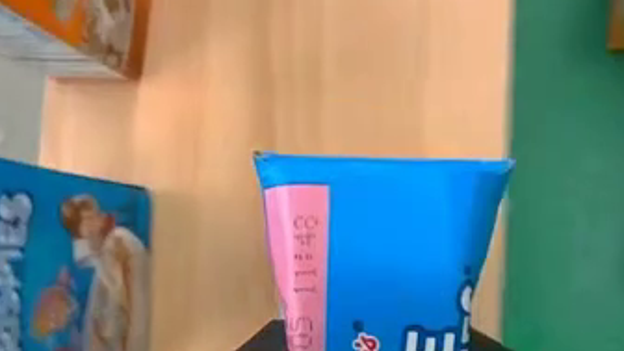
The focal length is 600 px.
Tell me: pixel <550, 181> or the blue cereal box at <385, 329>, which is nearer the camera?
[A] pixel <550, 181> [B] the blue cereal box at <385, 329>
B
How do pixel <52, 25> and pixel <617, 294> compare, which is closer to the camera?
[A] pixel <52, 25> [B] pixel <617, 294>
A
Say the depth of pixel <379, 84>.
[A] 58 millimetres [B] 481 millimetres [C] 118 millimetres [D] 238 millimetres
D
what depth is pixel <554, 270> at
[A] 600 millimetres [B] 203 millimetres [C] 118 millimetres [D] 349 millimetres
D
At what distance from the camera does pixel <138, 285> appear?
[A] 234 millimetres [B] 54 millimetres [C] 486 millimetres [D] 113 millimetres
A
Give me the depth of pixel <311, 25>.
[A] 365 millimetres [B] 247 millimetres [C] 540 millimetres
B
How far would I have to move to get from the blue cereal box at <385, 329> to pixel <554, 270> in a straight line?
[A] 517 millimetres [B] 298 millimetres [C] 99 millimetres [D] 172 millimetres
B
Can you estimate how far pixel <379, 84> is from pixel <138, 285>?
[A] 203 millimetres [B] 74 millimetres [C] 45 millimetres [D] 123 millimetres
D
